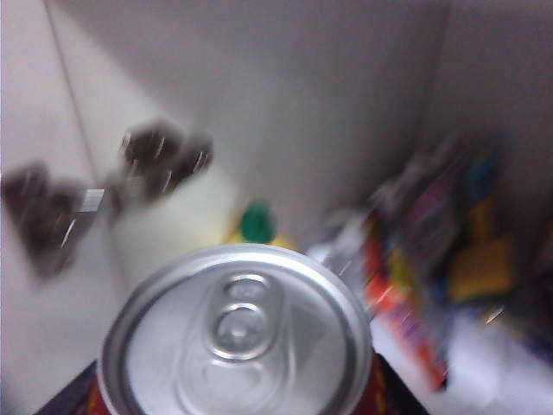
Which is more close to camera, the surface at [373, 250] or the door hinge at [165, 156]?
The door hinge at [165, 156].

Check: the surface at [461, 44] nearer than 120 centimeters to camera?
Yes.

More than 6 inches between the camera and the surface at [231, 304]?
No.

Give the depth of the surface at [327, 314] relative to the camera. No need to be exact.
9 centimeters.

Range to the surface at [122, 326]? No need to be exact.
8 centimeters.

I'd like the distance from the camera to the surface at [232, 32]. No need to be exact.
25 centimeters.

